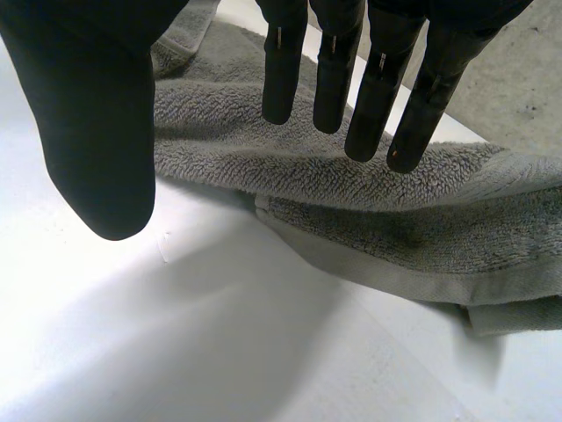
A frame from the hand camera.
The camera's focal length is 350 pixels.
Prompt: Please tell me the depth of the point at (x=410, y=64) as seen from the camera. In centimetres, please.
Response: In camera coordinates, the point at (x=410, y=64) has a depth of 65 cm.

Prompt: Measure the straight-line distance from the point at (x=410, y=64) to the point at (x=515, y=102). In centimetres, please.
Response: Going straight from the point at (x=410, y=64) to the point at (x=515, y=102) covers 19 cm.

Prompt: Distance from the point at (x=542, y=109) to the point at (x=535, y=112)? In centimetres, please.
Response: distance from the point at (x=535, y=112) to the point at (x=542, y=109) is roughly 1 cm

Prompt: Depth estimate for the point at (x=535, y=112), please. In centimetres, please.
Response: The point at (x=535, y=112) sits 55 cm from the camera.

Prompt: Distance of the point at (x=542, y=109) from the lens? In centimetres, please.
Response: The point at (x=542, y=109) sits 55 cm from the camera.

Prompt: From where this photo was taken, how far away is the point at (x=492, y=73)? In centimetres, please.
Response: The estimated depth of the point at (x=492, y=73) from the camera is 57 cm.

